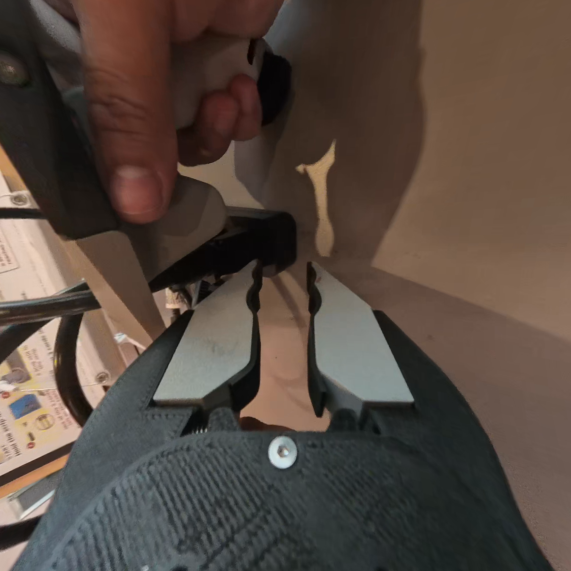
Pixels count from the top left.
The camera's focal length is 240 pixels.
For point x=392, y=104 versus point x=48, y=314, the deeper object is point x=392, y=104.
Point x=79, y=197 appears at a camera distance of 6.7 cm.
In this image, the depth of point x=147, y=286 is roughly 9.0 cm.
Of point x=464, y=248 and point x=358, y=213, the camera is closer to point x=464, y=248.
